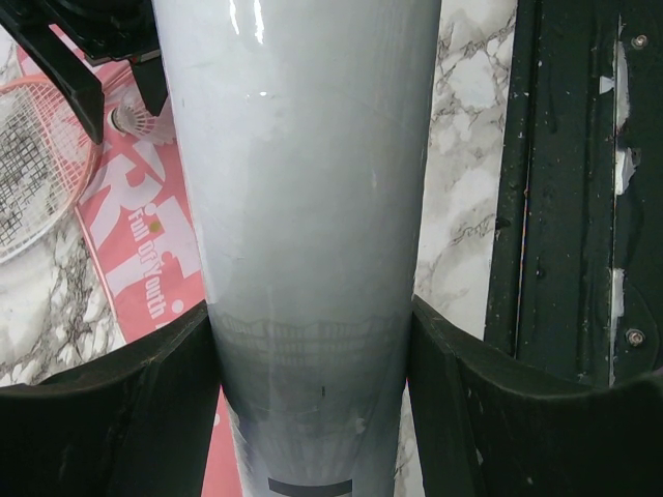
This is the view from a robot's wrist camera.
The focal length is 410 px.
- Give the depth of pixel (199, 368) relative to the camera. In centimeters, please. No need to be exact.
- 11 cm or so.
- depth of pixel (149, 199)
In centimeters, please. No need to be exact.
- Close to 40 cm.
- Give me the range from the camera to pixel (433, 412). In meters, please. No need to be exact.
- It's 0.10 m away.
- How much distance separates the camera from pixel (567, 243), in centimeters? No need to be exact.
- Its depth is about 31 cm.
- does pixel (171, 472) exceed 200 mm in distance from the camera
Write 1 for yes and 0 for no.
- 0
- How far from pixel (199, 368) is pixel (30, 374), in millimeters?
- Around 409 mm.
